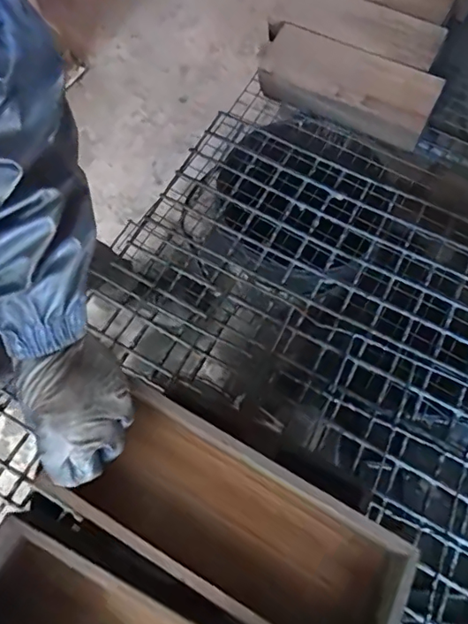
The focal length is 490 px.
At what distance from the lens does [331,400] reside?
634 mm

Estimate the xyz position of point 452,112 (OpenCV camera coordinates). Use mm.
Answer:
(366, -332, 764)

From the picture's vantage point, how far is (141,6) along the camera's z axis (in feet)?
4.651

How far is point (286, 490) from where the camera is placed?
18.14 inches

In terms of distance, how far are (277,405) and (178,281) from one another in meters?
0.223

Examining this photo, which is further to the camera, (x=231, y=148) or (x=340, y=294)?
(x=231, y=148)

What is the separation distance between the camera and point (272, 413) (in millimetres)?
652

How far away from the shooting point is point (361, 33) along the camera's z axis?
0.746m

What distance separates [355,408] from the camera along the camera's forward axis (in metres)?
0.630

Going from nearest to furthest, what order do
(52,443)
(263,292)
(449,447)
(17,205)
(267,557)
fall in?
(17,205) → (52,443) → (267,557) → (449,447) → (263,292)

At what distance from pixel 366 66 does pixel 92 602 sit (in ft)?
2.409

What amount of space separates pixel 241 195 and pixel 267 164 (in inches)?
2.70

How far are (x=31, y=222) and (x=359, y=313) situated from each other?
18.90 inches

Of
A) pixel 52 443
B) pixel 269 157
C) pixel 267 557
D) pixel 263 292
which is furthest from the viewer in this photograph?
pixel 269 157

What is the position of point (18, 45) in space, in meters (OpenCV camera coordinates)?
(-0.125, -0.154, 0.274)

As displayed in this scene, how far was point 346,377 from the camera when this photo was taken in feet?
2.137

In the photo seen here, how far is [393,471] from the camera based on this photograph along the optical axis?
602 millimetres

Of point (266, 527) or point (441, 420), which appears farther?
point (441, 420)

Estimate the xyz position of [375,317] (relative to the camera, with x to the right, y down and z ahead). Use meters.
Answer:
(0.200, 0.007, 0.686)

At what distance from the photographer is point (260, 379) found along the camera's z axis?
2.149 ft

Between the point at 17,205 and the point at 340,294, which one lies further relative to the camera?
the point at 340,294

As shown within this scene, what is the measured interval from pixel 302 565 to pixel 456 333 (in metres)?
0.366

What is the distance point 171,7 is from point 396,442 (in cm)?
147.9
